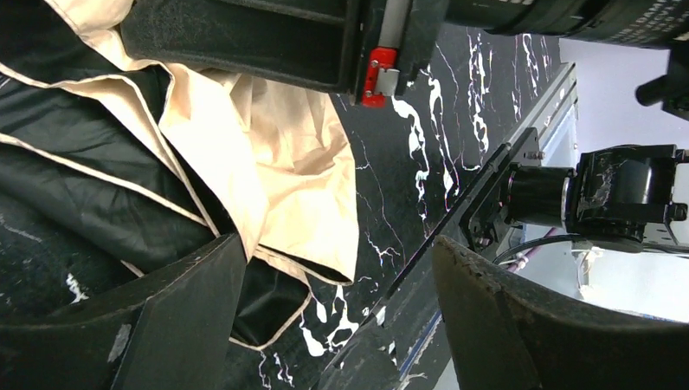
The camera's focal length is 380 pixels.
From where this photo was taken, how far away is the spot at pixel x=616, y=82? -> The camera sees the spot at pixel x=616, y=82 at a depth of 54.2 cm.
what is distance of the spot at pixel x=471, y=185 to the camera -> The spot at pixel x=471, y=185 appears at a camera distance of 35.7 cm.
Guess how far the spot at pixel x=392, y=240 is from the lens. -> The spot at pixel x=392, y=240 lies at roughly 27.1 cm from the camera.
